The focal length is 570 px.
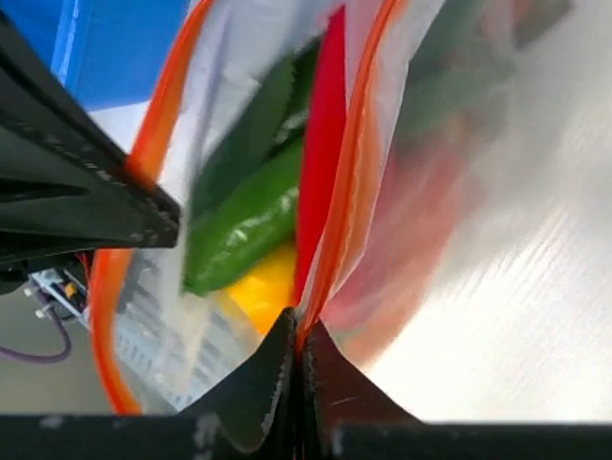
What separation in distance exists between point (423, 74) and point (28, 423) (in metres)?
0.360

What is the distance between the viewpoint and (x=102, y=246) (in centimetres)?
19.1

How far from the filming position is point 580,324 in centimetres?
33.3

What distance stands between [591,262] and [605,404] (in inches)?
3.73

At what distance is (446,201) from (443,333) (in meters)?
0.094

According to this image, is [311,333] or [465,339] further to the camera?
[465,339]

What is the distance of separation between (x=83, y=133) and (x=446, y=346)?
30.2 cm

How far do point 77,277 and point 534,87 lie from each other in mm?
453

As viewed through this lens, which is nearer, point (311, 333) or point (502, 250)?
point (311, 333)

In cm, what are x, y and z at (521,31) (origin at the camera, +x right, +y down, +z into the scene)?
(12.7, -11.7, 32.7)

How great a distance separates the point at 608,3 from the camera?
0.972ft

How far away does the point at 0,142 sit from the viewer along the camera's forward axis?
151 mm

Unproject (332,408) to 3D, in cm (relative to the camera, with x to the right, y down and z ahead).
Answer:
(0.4, 2.8, 8.5)

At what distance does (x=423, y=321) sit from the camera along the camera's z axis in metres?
0.393

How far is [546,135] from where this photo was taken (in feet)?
1.080

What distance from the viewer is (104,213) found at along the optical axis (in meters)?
0.180

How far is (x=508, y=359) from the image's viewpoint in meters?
0.365

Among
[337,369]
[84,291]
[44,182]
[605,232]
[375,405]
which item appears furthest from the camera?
[84,291]

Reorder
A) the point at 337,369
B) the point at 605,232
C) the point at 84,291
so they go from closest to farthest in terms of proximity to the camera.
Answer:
the point at 337,369 → the point at 605,232 → the point at 84,291

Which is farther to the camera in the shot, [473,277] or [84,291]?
[84,291]

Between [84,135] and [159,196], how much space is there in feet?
0.112

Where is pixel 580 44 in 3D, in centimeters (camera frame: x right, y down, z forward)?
(15.2, -10.3, 30.7)

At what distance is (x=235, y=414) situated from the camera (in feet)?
0.271
